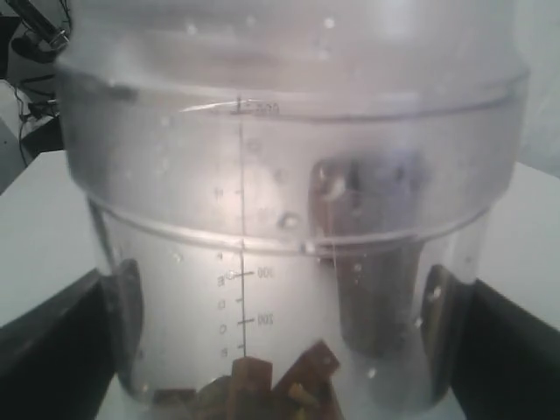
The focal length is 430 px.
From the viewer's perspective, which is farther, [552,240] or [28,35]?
[28,35]

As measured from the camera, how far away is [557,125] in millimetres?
606

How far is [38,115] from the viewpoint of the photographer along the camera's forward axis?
154.3 centimetres

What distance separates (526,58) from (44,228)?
707mm

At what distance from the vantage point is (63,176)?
2.463ft

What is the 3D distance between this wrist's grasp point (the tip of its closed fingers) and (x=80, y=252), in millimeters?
431

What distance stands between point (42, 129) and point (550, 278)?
4.712 ft

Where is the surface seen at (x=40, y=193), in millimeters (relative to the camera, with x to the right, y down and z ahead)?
(-368, 4, 673)

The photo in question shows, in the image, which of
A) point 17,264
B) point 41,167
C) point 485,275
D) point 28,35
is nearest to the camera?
point 485,275

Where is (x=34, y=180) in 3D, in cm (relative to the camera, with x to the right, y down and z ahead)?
(-41.2, -1.8, 73.5)

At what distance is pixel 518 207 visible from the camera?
510 millimetres

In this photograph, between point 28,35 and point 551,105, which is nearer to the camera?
point 551,105

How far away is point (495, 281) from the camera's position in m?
0.38

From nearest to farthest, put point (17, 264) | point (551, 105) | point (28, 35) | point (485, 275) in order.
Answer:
point (485, 275) < point (17, 264) < point (551, 105) < point (28, 35)

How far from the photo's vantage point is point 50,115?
1.45 metres

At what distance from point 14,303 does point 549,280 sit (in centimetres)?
47.9

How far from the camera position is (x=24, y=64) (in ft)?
5.91

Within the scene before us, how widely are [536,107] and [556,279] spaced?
0.35 meters

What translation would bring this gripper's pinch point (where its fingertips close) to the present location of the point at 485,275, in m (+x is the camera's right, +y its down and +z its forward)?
(0.182, 0.041, 0.268)

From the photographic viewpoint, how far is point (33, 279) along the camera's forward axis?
44.0cm

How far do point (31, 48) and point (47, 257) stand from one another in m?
1.67

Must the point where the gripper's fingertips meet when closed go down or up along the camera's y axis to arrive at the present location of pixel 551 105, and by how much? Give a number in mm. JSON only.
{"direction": "up", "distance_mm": 154}

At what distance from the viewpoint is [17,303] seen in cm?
40.3

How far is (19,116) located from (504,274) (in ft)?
5.42

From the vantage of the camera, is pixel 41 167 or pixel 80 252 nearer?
pixel 80 252

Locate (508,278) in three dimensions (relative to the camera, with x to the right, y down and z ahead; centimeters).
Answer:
(20.0, 7.6, 37.9)

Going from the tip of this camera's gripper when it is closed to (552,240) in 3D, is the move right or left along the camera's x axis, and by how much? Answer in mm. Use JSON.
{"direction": "right", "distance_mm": 273}
